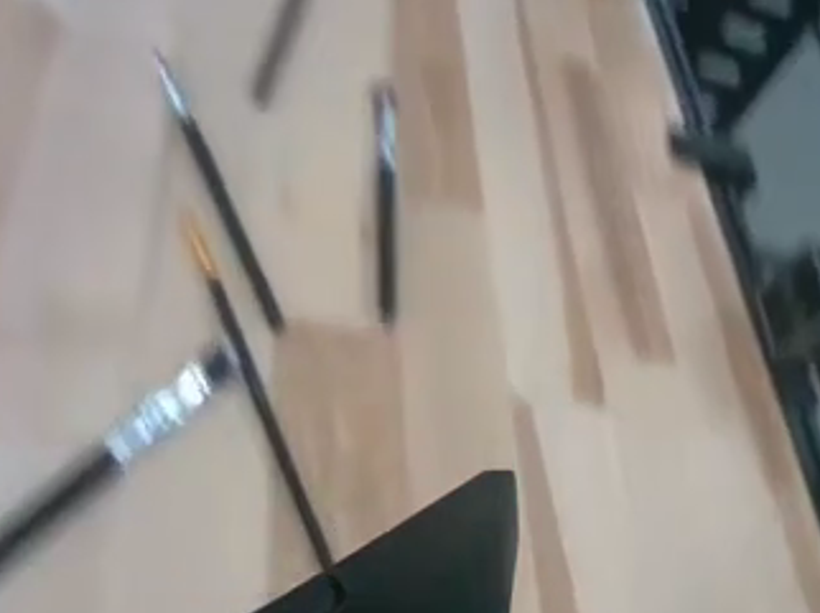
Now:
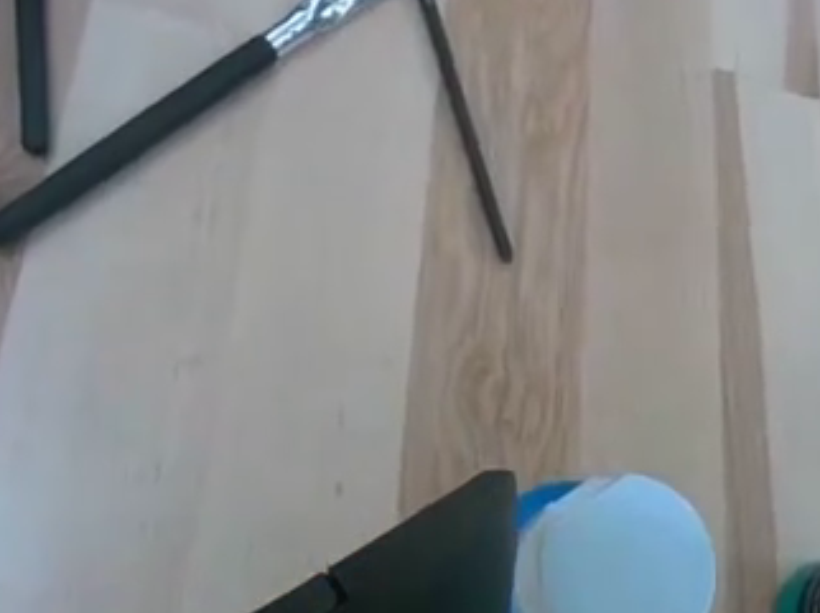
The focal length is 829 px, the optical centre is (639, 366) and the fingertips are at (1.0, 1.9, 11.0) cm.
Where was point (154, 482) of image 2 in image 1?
out of view
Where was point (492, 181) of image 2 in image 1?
[328, 544]
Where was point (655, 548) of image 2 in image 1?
out of view
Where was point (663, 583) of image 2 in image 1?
out of view
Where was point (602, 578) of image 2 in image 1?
out of view
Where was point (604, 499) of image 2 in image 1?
out of view
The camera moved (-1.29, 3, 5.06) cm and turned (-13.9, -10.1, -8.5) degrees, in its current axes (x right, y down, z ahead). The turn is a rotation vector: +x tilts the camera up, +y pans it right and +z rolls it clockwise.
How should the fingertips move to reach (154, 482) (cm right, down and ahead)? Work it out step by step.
Match in image 1: out of view, so can't triangulate
Estimated depth ~ 18.3 cm
Right of the camera = (x - centre x) * depth / focal length = (154 - 639) * 18.3 / 829 = -10.7 cm
Down from the camera = (y - centre y) * depth / focal length = (482 - 366) * 18.3 / 829 = 2.6 cm
Offset = (right, down, depth) - fingertips = (-10.7, 2.6, 18.3) - (1.0, 1.9, 11.0) = (-11.7, 0.7, 7.3) cm
Would the fingertips close on that exact spot? no
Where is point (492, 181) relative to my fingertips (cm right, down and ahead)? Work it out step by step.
Match in image 1: (328, 544)
Lens distortion: small
Corrected for the turn = (328, 544) rotated by (13.9, 10.1, 8.5) degrees = (483, 303)
Parallax in y = 303 - 181 = 122 px
Pixels from centre = 303 - 366 = -63 px
Depth = (focal length * move down - pixels from centre * move ahead) / parallax = (829 * 3 - (-63) * 5.06) / 122 = (2487 - (-318.78)) / 122 = 2805.78 / 122 = 23.0 cm
Right of the camera = (x - centre x) * depth / focal length = (492 - 639) * 23.0 / 829 = -4.1 cm
Down from the camera = (y - centre y) * depth / focal length = (181 - 366) * 23.0 / 829 = -5.1 cm
Offset = (right, down, depth) - fingertips = (-4.1, -5.1, 23.0) - (1.0, 1.9, 11.0) = (-5.1, -7.0, 12.0) cm
Would the fingertips close on that exact spot? no
